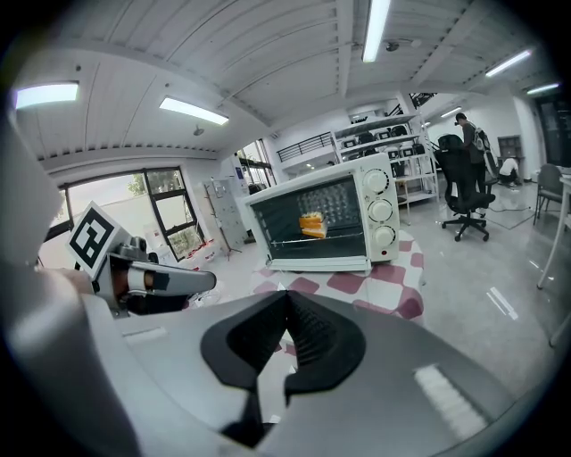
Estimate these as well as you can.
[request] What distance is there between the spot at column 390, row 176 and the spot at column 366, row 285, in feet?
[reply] 0.8 feet
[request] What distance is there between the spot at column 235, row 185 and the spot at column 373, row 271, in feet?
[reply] 13.4 feet
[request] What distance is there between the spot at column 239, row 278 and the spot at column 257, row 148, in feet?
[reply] 15.2 feet
